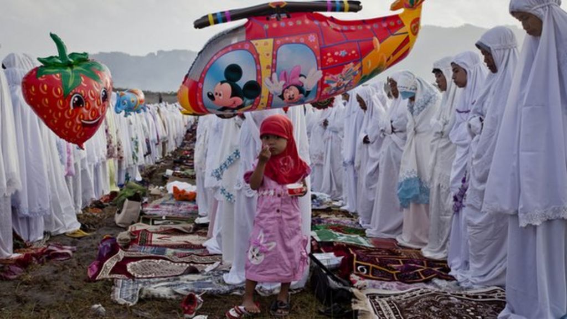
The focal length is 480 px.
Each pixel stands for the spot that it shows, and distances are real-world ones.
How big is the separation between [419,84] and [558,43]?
286 cm

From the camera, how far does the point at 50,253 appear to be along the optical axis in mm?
5062

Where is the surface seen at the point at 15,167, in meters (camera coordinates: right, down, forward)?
(-2.72, 0.08, 4.87)

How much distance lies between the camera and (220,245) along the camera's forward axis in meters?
5.44

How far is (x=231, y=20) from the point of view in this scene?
276 cm

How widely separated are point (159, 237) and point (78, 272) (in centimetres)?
150

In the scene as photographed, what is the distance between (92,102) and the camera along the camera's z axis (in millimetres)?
3828

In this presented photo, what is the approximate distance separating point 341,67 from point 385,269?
2.37 meters

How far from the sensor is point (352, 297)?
143 inches

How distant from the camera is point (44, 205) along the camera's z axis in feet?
18.3

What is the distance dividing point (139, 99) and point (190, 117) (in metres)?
23.1

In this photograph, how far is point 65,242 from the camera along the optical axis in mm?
5863

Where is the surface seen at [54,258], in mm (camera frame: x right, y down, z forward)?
(-2406, 1039, 5051)

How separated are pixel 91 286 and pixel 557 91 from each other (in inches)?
154

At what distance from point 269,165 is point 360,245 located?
2.62 metres

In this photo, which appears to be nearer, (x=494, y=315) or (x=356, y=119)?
(x=494, y=315)

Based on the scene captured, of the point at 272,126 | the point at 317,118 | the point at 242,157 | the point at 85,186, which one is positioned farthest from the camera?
the point at 317,118

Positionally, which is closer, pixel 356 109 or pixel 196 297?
pixel 196 297

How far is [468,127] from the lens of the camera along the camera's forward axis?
14.5ft

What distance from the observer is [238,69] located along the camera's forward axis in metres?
2.78

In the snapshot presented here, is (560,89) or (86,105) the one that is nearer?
(560,89)

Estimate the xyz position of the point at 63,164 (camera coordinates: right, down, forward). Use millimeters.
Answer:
(-3043, 73, 6660)

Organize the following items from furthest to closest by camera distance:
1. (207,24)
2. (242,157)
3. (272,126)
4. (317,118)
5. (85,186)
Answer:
(317,118) > (85,186) > (242,157) > (272,126) > (207,24)
